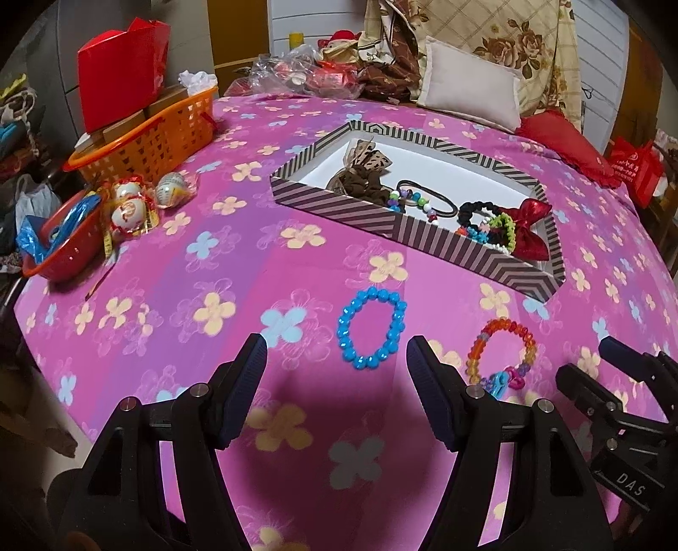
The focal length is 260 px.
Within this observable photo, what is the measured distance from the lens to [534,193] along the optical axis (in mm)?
303

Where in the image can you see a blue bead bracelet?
(372, 327)

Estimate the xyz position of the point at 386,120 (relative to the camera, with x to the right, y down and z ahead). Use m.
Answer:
(0.115, -0.356, 0.507)

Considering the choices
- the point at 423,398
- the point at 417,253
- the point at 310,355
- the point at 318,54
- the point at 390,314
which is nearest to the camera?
the point at 423,398

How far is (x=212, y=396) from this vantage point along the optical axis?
0.07 m

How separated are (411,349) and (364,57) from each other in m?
1.03

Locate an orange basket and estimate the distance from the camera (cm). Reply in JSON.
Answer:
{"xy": [148, 136], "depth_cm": 28.5}

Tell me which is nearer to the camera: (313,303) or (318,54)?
(313,303)

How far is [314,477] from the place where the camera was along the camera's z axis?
0.13m

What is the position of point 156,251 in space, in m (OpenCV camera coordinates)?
(-0.210, -0.031, 0.254)

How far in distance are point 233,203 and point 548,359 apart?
386mm

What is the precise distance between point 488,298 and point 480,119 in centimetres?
83.9

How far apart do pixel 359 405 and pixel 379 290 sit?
0.09m

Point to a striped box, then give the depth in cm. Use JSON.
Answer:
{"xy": [339, 204], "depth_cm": 25.3}

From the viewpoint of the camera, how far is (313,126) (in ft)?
1.55

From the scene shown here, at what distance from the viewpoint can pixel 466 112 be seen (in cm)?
70.2

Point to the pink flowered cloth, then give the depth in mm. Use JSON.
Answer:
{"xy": [254, 271], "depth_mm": 234}

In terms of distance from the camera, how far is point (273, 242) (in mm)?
258

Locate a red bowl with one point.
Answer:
[59,250]

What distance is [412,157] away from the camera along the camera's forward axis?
37.5 cm

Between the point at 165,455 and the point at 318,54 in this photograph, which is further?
the point at 318,54

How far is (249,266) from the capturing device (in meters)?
0.24
